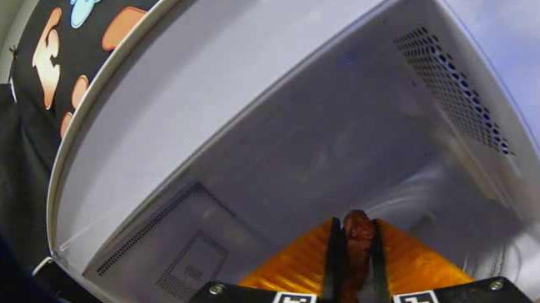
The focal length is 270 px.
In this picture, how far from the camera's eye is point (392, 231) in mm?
118

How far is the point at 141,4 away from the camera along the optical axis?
46.0cm

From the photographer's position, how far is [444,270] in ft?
0.257

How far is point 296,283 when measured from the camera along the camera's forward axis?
0.093 metres

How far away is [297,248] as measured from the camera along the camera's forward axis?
11.8 centimetres

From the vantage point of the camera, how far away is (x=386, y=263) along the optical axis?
94mm

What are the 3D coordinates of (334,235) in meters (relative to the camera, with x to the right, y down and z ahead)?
(0.029, 0.048, 0.123)

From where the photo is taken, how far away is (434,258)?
0.088m

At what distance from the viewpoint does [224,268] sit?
0.304 metres

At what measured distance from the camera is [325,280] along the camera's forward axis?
0.303ft
